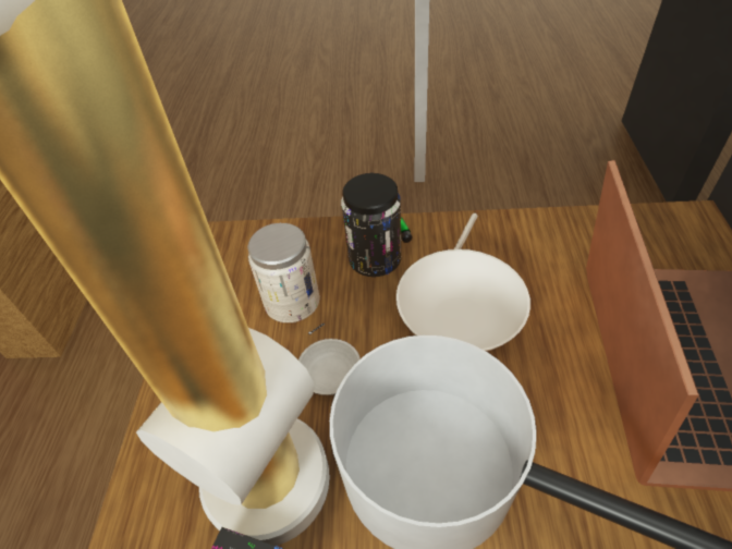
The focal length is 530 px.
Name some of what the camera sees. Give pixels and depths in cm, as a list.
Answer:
- jar (373, 223): 71.5 cm
- pot (456, 451): 61.3 cm
- laptop (727, 360): 66.1 cm

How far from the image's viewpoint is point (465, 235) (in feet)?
2.751

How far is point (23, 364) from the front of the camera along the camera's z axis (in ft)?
5.377

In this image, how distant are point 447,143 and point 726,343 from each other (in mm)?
1717

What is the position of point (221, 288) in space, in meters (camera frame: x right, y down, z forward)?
(-0.093, 0.009, 0.340)

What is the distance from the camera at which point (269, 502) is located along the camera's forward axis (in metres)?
0.548

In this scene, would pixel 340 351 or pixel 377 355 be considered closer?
pixel 377 355

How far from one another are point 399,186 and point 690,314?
1.471 metres

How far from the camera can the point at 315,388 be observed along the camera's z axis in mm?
674

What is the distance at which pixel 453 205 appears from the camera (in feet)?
6.560

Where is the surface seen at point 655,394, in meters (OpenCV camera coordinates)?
(0.277, 0.115, 0.510)

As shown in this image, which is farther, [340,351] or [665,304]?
[340,351]

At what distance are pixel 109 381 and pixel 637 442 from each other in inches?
57.72

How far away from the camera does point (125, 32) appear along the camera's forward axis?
22.7cm

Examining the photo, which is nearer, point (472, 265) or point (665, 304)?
point (665, 304)

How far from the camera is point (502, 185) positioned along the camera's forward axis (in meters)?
2.056

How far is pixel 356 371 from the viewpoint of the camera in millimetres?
574

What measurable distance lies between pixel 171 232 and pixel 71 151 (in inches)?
2.64
